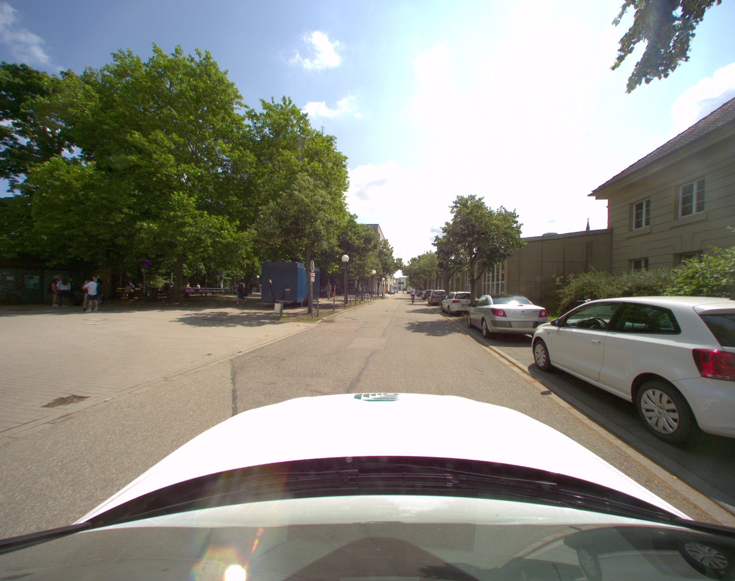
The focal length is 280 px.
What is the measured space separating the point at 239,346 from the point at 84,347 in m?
3.40

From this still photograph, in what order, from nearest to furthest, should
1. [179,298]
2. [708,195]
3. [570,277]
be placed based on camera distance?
1. [708,195]
2. [570,277]
3. [179,298]

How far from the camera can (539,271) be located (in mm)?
17230

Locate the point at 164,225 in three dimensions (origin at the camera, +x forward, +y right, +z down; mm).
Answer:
(15003, -11365, -3410)

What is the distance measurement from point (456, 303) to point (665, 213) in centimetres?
1064

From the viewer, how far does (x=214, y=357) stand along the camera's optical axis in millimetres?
6160

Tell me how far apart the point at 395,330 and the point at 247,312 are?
893 cm

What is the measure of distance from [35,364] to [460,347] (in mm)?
9034

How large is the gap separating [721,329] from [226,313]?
16246 millimetres

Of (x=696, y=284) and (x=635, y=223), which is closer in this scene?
(x=696, y=284)

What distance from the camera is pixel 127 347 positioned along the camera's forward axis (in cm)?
678

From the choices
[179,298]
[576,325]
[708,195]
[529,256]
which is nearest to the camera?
[576,325]

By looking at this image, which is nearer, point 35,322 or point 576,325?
point 576,325

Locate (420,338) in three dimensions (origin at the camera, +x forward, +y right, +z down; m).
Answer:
(9.01, 1.55, 1.60)

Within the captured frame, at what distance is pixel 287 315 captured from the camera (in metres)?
14.8

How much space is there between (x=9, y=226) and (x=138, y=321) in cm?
1277

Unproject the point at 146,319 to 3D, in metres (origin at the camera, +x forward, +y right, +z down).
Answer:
(11.51, -9.48, 1.27)

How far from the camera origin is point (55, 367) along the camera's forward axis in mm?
5072

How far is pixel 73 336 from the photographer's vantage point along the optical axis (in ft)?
25.7

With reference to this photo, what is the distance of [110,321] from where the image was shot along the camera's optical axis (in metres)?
10.7

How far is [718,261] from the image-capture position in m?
6.15

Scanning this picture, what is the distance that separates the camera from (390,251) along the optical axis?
5034cm

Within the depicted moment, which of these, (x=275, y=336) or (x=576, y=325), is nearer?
(x=576, y=325)
